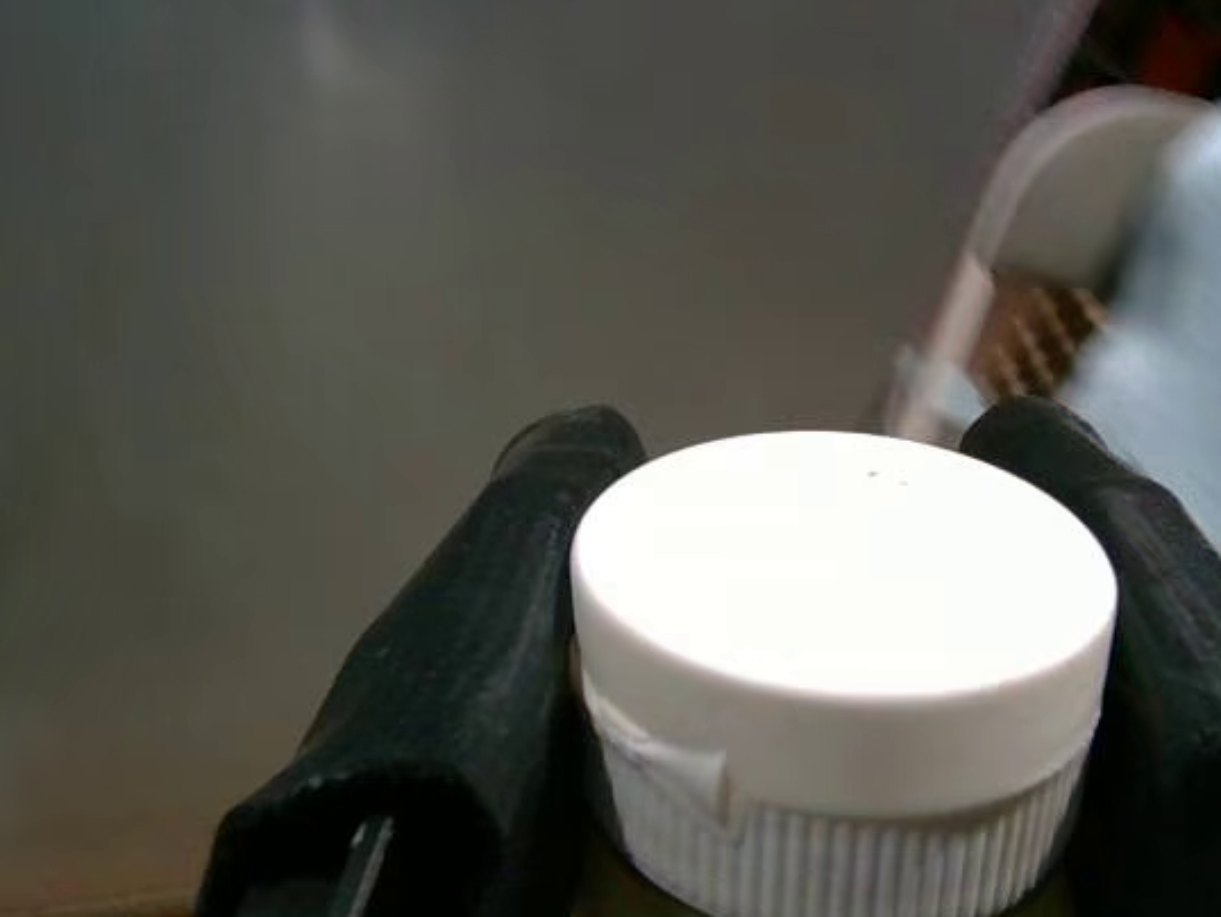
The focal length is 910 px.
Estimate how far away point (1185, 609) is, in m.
0.062
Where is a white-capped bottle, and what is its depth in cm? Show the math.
Location: (847, 638)
Endpoints: (586, 702), (1107, 665)
Size in the image = √((1107 - 586)² + (702 - 665)²) = 522 px
True size ≈ 3.4 cm
Distance = focal length × true size / size in the image = 910 × 3.4 / 522 = 5.9 cm
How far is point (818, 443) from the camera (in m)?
0.080
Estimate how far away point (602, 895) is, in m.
0.061
